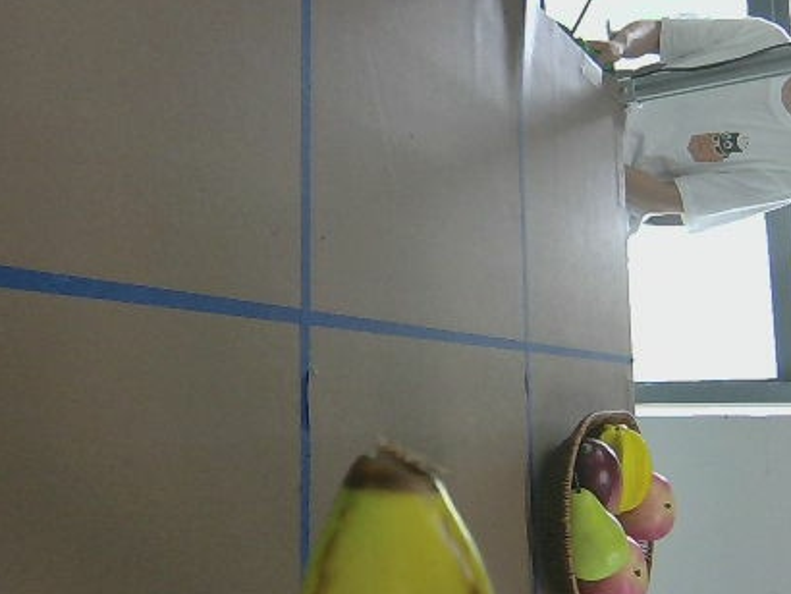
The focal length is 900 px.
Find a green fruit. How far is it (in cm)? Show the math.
Position in the image: (597, 537)
Endpoints: (596, 499), (602, 577)
Size in the image = √((602 − 596)² + (577 − 499)²) = 78 px
Physical size ≈ 7.5 cm
Depth = focal length × physical size / size in the image = 900 × 7.5 / 78 = 86.5 cm
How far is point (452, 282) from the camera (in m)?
0.792
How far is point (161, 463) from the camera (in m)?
0.477
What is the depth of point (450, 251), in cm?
79.3
